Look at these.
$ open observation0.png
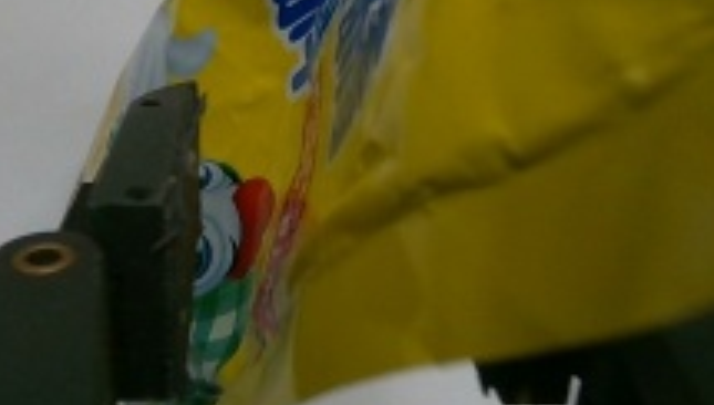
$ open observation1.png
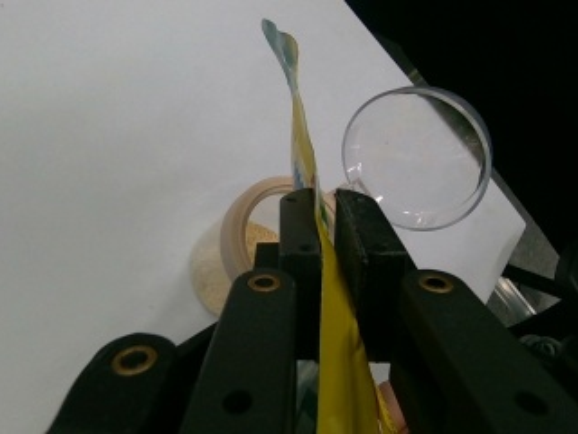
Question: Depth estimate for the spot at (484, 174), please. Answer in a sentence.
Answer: Along the camera's viewing axis, the spot at (484, 174) is 7.5 inches out.

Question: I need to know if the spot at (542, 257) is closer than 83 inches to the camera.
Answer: Yes.

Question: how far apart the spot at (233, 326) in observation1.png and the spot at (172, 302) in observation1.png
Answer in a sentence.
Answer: The spot at (233, 326) in observation1.png and the spot at (172, 302) in observation1.png sit about 8.8 inches from each other.

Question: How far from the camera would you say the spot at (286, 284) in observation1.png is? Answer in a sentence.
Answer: The camera is separated from the spot at (286, 284) in observation1.png by 2.9 inches.

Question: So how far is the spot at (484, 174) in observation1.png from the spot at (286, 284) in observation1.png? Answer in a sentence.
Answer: A straight line from the spot at (484, 174) in observation1.png to the spot at (286, 284) in observation1.png would be 6.1 inches long.

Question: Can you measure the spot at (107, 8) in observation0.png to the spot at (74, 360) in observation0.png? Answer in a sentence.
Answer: The spot at (74, 360) in observation0.png lies at a distance from the spot at (107, 8) in observation0.png of about 7.9 inches.

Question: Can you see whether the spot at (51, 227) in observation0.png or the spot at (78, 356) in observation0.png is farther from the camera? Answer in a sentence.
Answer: Of the two, the spot at (51, 227) in observation0.png and the spot at (78, 356) in observation0.png, the farther is the spot at (51, 227) in observation0.png.

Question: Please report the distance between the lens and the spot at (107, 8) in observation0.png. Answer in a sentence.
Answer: The camera's distance to the spot at (107, 8) in observation0.png comes out to 9.2 inches.

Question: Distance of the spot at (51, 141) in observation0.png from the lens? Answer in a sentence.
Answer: The z-distance from the camera to the spot at (51, 141) in observation0.png is 8.2 inches.

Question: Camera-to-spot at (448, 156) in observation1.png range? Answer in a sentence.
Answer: The depth at the spot at (448, 156) in observation1.png is 7.9 inches.

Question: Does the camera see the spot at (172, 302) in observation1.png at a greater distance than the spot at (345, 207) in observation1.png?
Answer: Yes.

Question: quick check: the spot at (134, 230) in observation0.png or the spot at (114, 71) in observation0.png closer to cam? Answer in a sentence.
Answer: Looking at the spot at (134, 230) in observation0.png and the spot at (114, 71) in observation0.png, what sits nearer the lens is the spot at (134, 230) in observation0.png.

